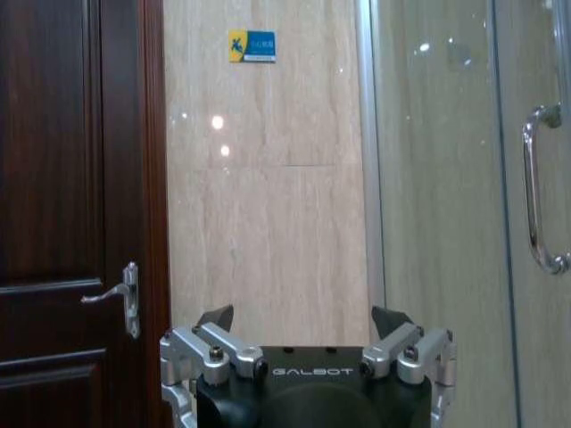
(1) Give me the range from the camera to point <18, 63>. Report lengths in cm. Number only.
Solution: 72.9
(2) how far away is point <163, 122> from the camera in this shot
Report lengths in cm. Number only.
Solution: 67.7
(3) How far from the camera would you say point <301, 364> is (cm)? Number only.
Solution: 13.6
